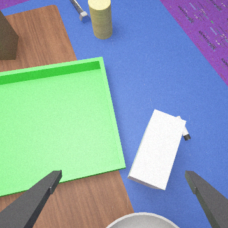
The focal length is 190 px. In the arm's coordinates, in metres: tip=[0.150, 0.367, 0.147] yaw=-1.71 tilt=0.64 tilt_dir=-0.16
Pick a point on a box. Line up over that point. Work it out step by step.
Box: at (157, 151)
Where the gripper would land if it went straight down: (122, 178)
Gap right in the image ~ 0.039 m
Gap up in the image ~ 0.028 m
Image right, in the arm's axes = (cos(yaw), sin(yaw)) = (cos(-1.71), sin(-1.71)) = (-0.139, -0.990)
Image up, in the arm's axes = (-sin(yaw), cos(yaw)) = (0.990, -0.139)
Move = gap right * image right + gap up * image up = 0.039 * (-0.139, -0.990) + 0.028 * (0.990, -0.139) = (0.022, -0.043) m
Goal = tip + move = (0.150, 0.367) + (0.022, -0.043) = (0.172, 0.324) m
Distance to move = sqrt(0.022**2 + (-0.043)**2) = 0.048 m
Lined up to begin with (within 0.02 m)? 0.048 >= 0.02, so no
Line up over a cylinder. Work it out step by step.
Cylinder: at (100, 15)
Where the gripper would land if it went straight down: (122, 178)
Gap right in the image ~ -0.044 m
Gap up in the image ~ 0.272 m
Image right, in the arm's axes = (cos(yaw), sin(yaw)) = (cos(-1.71), sin(-1.71)) = (-0.139, -0.990)
Image up, in the arm's axes = (-sin(yaw), cos(yaw)) = (0.990, -0.139)
Move = gap right * image right + gap up * image up = -0.044 * (-0.139, -0.990) + 0.272 * (0.990, -0.139) = (0.275, 0.006) m
Goal = tip + move = (0.150, 0.367) + (0.275, 0.006) = (0.425, 0.373) m
Distance to move = sqrt(0.275**2 + 0.006**2) = 0.275 m
Lined up to begin with (within 0.02 m)? 0.275 >= 0.02, so no
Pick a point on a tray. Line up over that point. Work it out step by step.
Tray: at (19, 131)
Where the gripper would land if it went straight down: (122, 178)
Gap right in the image ~ -0.174 m
Gap up in the image ~ 0.075 m
Image right, in the arm's axes = (cos(yaw), sin(yaw)) = (cos(-1.71), sin(-1.71)) = (-0.139, -0.990)
Image up, in the arm's axes = (-sin(yaw), cos(yaw)) = (0.990, -0.139)
Move = gap right * image right + gap up * image up = -0.174 * (-0.139, -0.990) + 0.075 * (0.990, -0.139) = (0.098, 0.162) m
Goal = tip + move = (0.150, 0.367) + (0.098, 0.162) = (0.248, 0.529) m
Distance to move = sqrt(0.098**2 + 0.162**2) = 0.189 m
Lined up to begin with (within 0.02 m)? 0.189 >= 0.02, so no
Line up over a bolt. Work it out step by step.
Bolt: at (83, 14)
Where the gripper would land if it went straight down: (122, 178)
Gap right in the image ~ -0.086 m
Gap up in the image ~ 0.315 m
Image right, in the arm's axes = (cos(yaw), sin(yaw)) = (cos(-1.71), sin(-1.71)) = (-0.139, -0.990)
Image up, in the arm's axes = (-sin(yaw), cos(yaw)) = (0.990, -0.139)
Move = gap right * image right + gap up * image up = -0.086 * (-0.139, -0.990) + 0.315 * (0.990, -0.139) = (0.324, 0.041) m
Goal = tip + move = (0.150, 0.367) + (0.324, 0.041) = (0.474, 0.408) m
Distance to move = sqrt(0.324**2 + 0.041**2) = 0.327 m
Lined up to begin with (within 0.02 m)? 0.327 >= 0.02, so no
